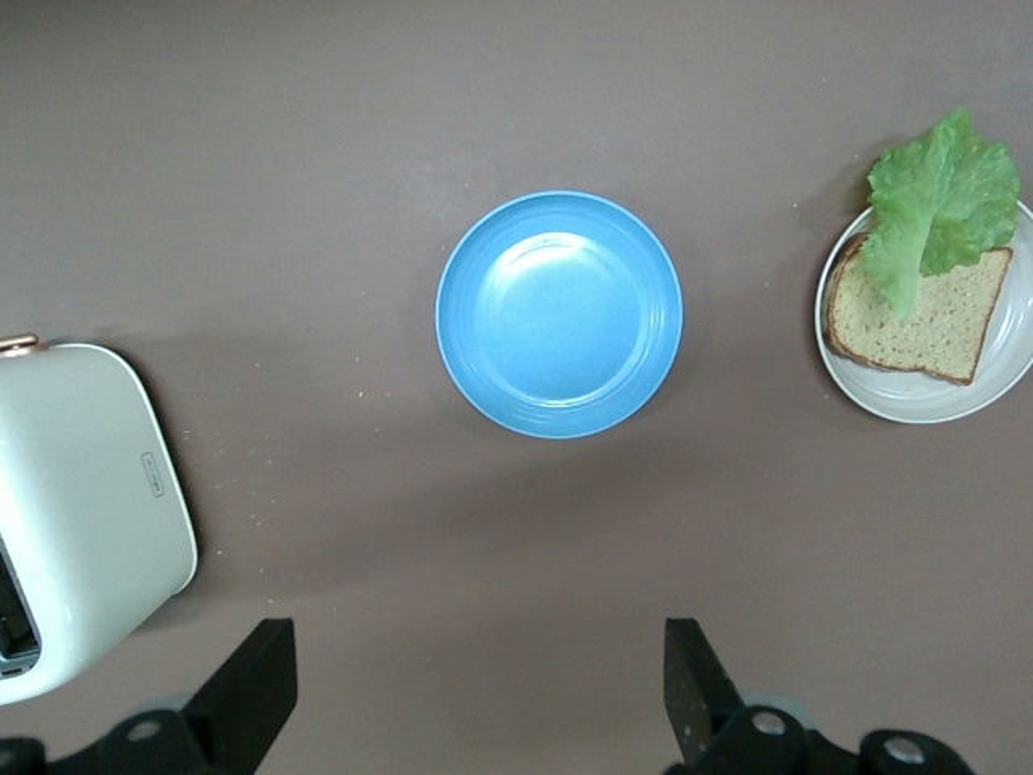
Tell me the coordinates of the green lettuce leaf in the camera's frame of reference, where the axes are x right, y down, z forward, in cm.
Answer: (32.5, -15.7, 47.6)
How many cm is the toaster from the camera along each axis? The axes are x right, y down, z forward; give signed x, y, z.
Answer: (-29.3, 10.7, 42.9)
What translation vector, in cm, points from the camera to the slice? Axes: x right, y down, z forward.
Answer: (34.4, -4.2, 51.1)
